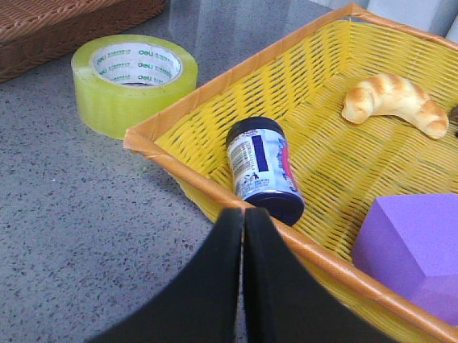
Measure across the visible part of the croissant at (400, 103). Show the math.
Real span ≈ 10.6 cm
Endpoints: (346, 93), (445, 112)
Span in pixels = √((445 − 346)² + (112 − 93)²) = 101 px
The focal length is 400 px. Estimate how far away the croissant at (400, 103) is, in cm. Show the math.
Depth = focal length × real span / span in pixels = 400 × 10.6 / 101 = 42.0 cm
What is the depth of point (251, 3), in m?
0.64
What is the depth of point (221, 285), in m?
0.07
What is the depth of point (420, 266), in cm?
21.9
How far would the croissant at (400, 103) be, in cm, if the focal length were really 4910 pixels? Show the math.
Depth = focal length × real span / span in pixels = 4910 × 10.6 / 101 = 515.3 cm
